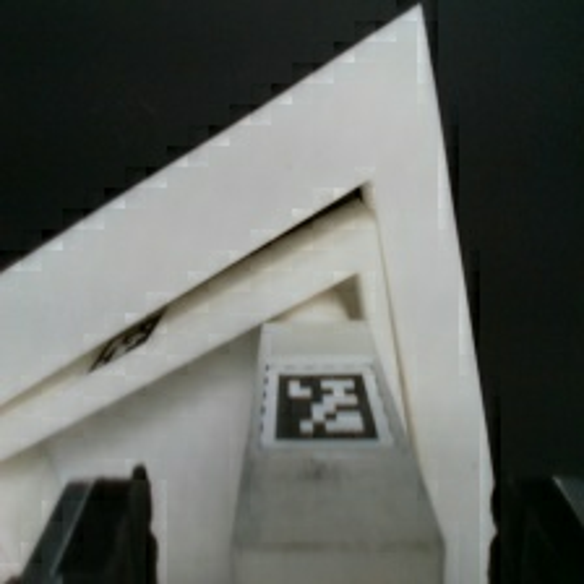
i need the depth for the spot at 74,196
I'd say 14 cm.
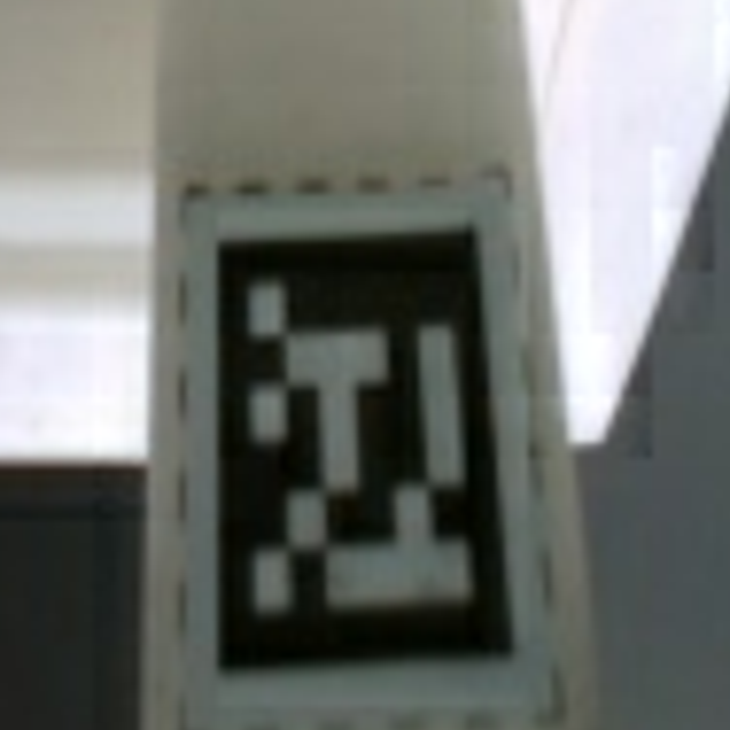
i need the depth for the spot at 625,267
I'd say 15 cm.
